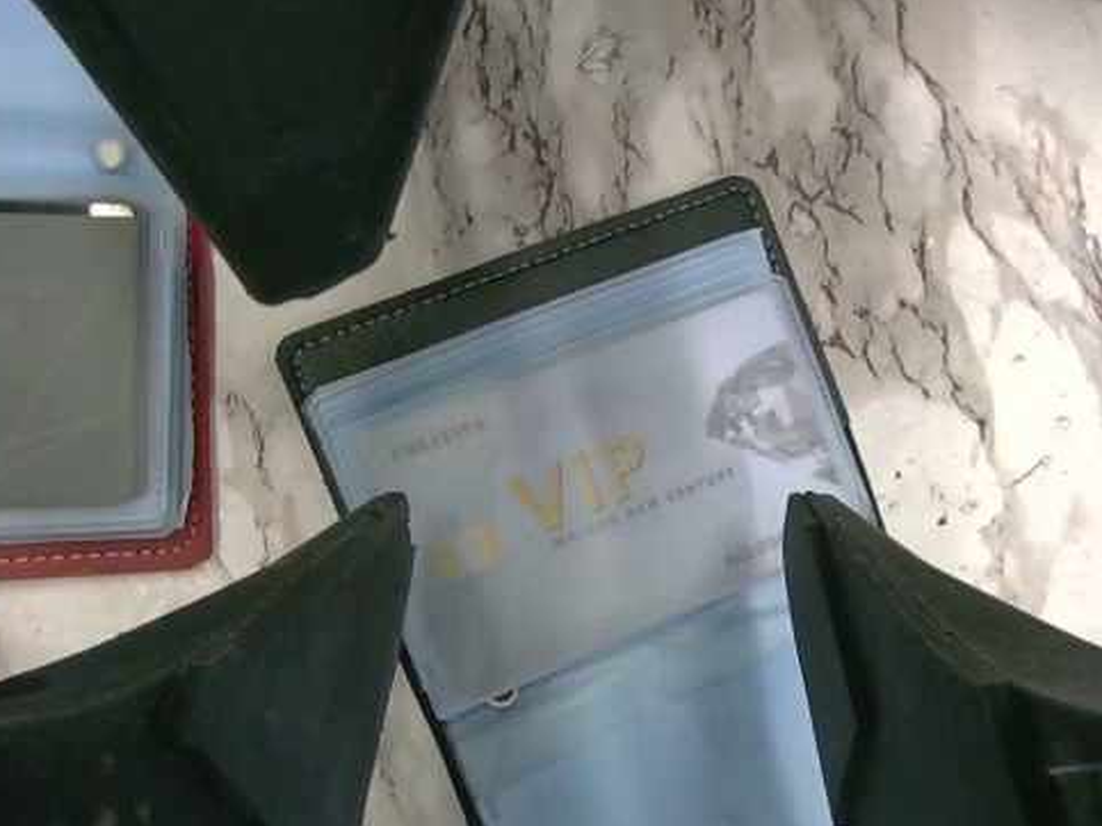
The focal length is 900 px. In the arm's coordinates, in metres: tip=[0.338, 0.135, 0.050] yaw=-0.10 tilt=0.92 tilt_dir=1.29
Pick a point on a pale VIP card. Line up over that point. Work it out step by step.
Pale VIP card: pixel (596, 496)
Spot straight below the gripper: (578, 505)
Error right in the image ≈ 0.004 m
Error up in the image ≈ 0.001 m
Image right, in the arm's axes = (cos(yaw), sin(yaw)) = (cos(-0.10), sin(-0.10)) = (0.995, -0.100)
Image up, in the arm's axes = (-sin(yaw), cos(yaw)) = (0.100, 0.995)
Move = error right * image right + error up * image up = 0.004 * (0.995, -0.100) + 0.001 * (0.100, 0.995) = (0.004, 0.001) m
Goal = tip + move = (0.338, 0.135) + (0.004, 0.001) = (0.342, 0.136) m
Length of the move = sqrt(0.004^2 + 0.001^2) = 0.004 m
Lined up already (within 0.02 m)? 0.004 < 0.02, so yes
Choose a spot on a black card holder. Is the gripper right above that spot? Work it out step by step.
Black card holder: pixel (409, 325)
Spot straight below the gripper: (578, 505)
Error right in the image ≈ -0.032 m
Error up in the image ≈ 0.035 m
Image right, in the arm's axes = (cos(yaw), sin(yaw)) = (cos(-0.10), sin(-0.10)) = (0.995, -0.100)
Image up, in the arm's axes = (-sin(yaw), cos(yaw)) = (0.100, 0.995)
Move = error right * image right + error up * image up = -0.032 * (0.995, -0.100) + 0.035 * (0.100, 0.995) = (-0.028, 0.038) m
Goal = tip + move = (0.338, 0.135) + (-0.028, 0.038) = (0.310, 0.173) m
Length of the move = sqrt((-0.028)^2 + 0.038^2) = 0.047 m
Lined up (within 0.02 m)? 0.047 >= 0.02, so no
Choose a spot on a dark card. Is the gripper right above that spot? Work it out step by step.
Dark card: pixel (23, 416)
Spot straight below the gripper: (578, 505)
Error right in the image ≈ -0.097 m
Error up in the image ≈ 0.018 m
Image right, in the arm's axes = (cos(yaw), sin(yaw)) = (cos(-0.10), sin(-0.10)) = (0.995, -0.100)
Image up, in the arm's axes = (-sin(yaw), cos(yaw)) = (0.100, 0.995)
Move = error right * image right + error up * image up = -0.097 * (0.995, -0.100) + 0.018 * (0.100, 0.995) = (-0.095, 0.028) m
Goal = tip + move = (0.338, 0.135) + (-0.095, 0.028) = (0.243, 0.163) m
Length of the move = sqrt((-0.095)^2 + 0.028^2) = 0.099 m
Lined up (within 0.02 m)? 0.099 >= 0.02, so no
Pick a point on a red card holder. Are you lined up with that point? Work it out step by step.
Red card holder: pixel (185, 548)
Spot straight below the gripper: (578, 505)
Error right in the image ≈ -0.074 m
Error up in the image ≈ -0.006 m
Image right, in the arm's axes = (cos(yaw), sin(yaw)) = (cos(-0.10), sin(-0.10)) = (0.995, -0.100)
Image up, in the arm's axes = (-sin(yaw), cos(yaw)) = (0.100, 0.995)
Move = error right * image right + error up * image up = -0.074 * (0.995, -0.100) + (-0.006) * (0.100, 0.995) = (-0.074, 0.001) m
Goal = tip + move = (0.338, 0.135) + (-0.074, 0.001) = (0.264, 0.136) m
Length of the move = sqrt((-0.074)^2 + 0.001^2) = 0.074 m
Lined up (within 0.02 m)? 0.074 >= 0.02, so no
